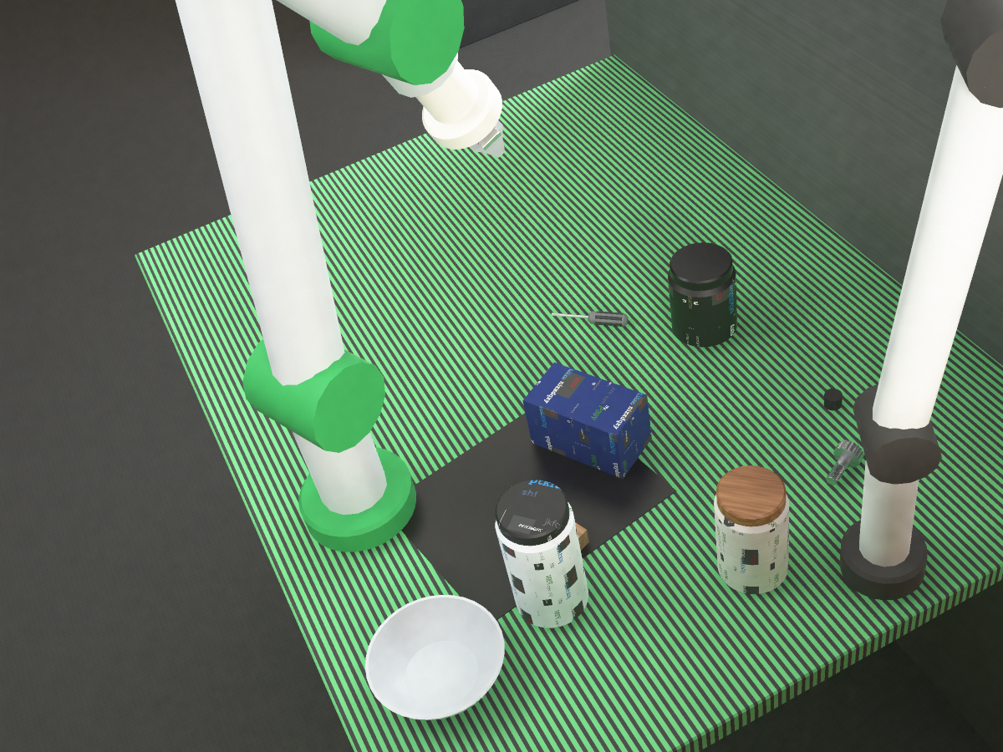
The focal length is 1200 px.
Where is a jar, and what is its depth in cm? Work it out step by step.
Position in the image: (751, 529)
Endpoints: (715, 529), (788, 529)
Span in pixels = 788 - 715 = 73 px
Physical span ≈ 6.6 cm
Depth = focal length × physical span / span in pixels = 1200 × 6.6 / 73 = 108.5 cm
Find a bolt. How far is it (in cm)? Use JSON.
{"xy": [845, 459], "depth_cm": 124.1}
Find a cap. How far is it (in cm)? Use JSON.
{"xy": [832, 399], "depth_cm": 130.6}
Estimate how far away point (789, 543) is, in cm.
120.4
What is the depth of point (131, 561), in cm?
225.8
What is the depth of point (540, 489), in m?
1.109
